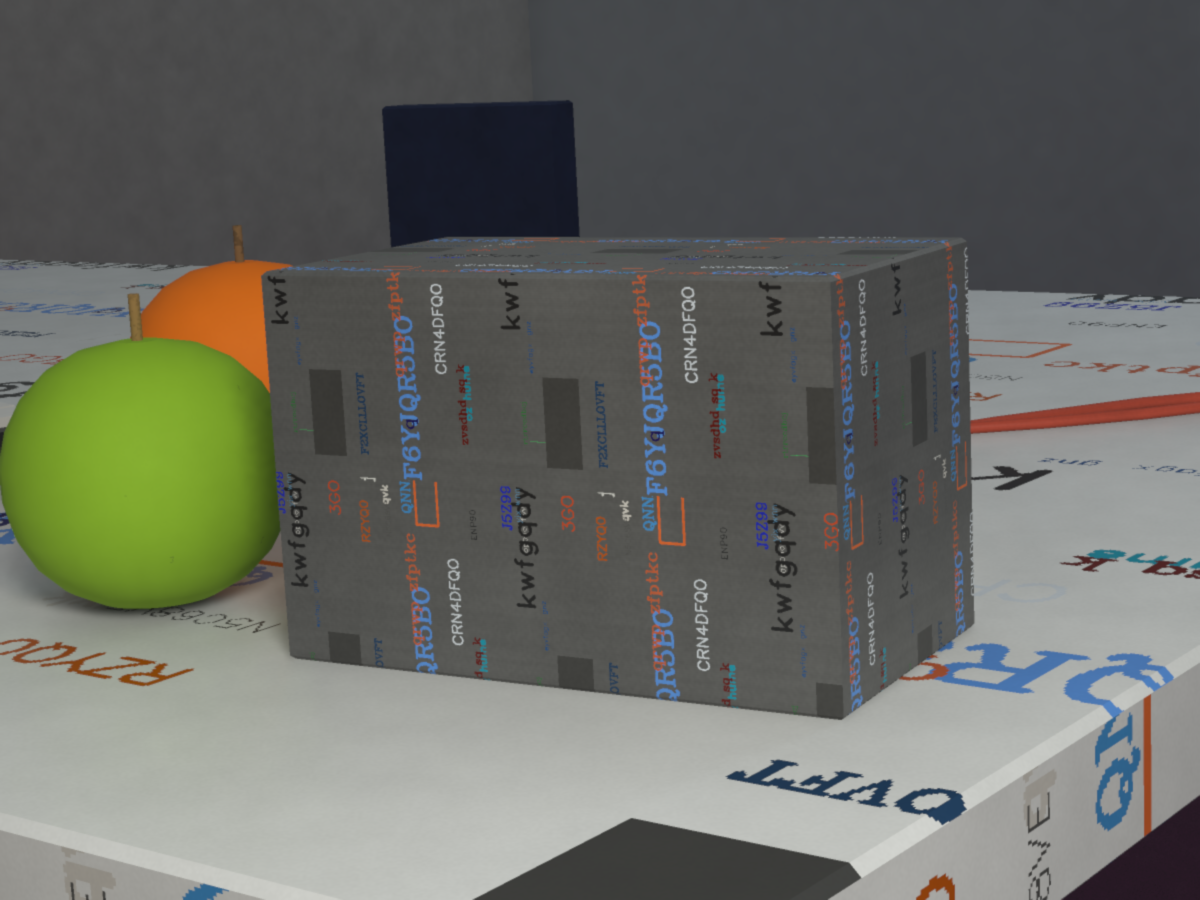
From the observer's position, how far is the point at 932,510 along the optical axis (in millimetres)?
429

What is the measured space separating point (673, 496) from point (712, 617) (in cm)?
2.3

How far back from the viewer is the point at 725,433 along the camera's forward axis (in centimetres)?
39.7

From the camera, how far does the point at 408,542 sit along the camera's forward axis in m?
0.434

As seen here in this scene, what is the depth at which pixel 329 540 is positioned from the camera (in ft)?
1.455

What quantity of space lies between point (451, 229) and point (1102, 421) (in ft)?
9.076

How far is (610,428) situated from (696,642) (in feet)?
0.136

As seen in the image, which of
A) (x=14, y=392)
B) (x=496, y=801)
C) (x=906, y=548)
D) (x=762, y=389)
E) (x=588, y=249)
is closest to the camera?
(x=496, y=801)

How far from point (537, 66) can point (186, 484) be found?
4.943 m

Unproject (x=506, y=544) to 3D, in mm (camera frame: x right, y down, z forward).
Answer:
(-17, 18, 424)

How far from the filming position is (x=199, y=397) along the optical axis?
47.9 cm

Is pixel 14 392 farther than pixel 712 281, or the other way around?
pixel 14 392

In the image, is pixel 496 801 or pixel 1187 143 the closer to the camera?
pixel 496 801

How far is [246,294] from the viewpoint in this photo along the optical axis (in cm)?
61.0

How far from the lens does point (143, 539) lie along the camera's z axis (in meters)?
0.474

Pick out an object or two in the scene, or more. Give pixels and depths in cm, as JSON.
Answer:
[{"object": "box", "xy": [628, 462], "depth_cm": 40.7}]

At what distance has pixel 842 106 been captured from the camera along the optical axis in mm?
4842

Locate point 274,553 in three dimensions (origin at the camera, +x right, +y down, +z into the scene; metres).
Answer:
(-0.079, 0.025, 0.549)
